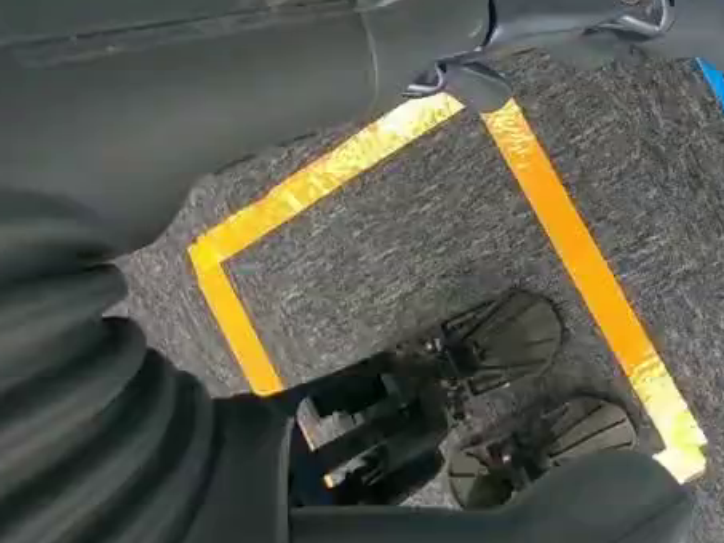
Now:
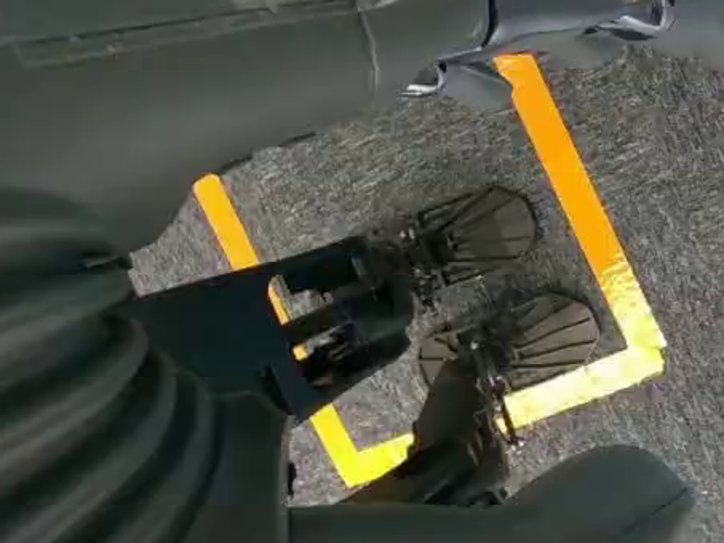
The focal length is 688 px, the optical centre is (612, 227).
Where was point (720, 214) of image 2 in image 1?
out of view
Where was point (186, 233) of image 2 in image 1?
[207, 360]
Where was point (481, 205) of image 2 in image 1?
[505, 309]
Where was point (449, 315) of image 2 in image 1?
[479, 427]
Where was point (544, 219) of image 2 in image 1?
[569, 320]
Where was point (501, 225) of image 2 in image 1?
[526, 329]
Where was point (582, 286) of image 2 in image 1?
[614, 386]
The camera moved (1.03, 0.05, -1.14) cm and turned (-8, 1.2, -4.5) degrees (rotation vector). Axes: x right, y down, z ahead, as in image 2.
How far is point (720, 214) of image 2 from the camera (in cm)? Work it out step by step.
Match in image 1: out of view, so can't triangulate
Depth by eye ≈ 70.5 cm
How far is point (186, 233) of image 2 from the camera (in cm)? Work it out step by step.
Match in image 1: (207, 360)
Lens distortion: small
Without the rotation = (207, 360) rotated by (8, -1.2, 4.5) degrees = (188, 231)
Parallax in x = 188 − 186 = 2 px, too small to triangulate
Depth by eye ≈ 80.8 cm
